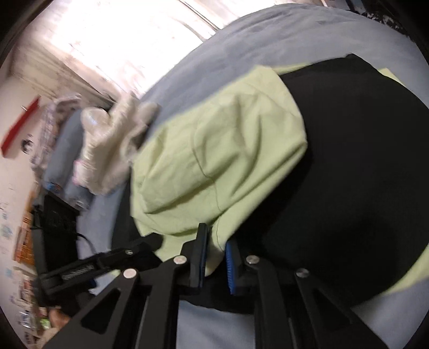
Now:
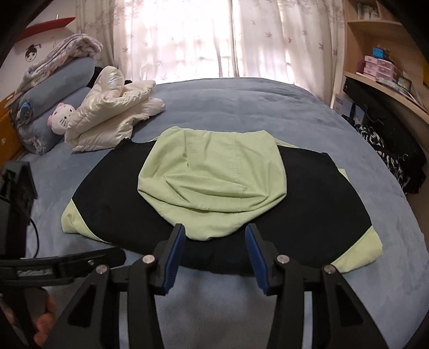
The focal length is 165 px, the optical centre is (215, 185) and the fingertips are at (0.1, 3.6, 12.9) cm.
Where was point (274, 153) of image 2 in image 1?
[275, 88]
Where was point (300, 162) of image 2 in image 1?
[327, 82]
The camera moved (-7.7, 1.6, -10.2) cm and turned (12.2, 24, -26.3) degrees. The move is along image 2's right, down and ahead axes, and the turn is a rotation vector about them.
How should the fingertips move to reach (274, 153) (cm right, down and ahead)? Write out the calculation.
Same point in image 1: (275, 88)
Lens distortion: too large to triangulate
Estimated depth ≈ 31.3 cm
Right of the camera ≈ 11.8 cm
Down from the camera ≈ -6.5 cm
From the fingertips = (right, down, depth) − fingertips = (11.8, -6.5, 31.3) − (0.1, 3.6, 12.9) = (11.7, -10.1, 18.4) cm
Would closing now pinch that exact spot? no
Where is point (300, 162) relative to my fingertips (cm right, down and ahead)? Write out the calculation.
Same point in image 1: (327, 82)
Lens distortion: too large to triangulate
Estimated depth ≈ 31.3 cm
Right of the camera ≈ 17.8 cm
Down from the camera ≈ -4.9 cm
From the fingertips = (right, down, depth) − fingertips = (17.8, -4.9, 31.3) − (0.1, 3.6, 12.9) = (17.7, -8.5, 18.4) cm
Would closing now pinch that exact spot? no
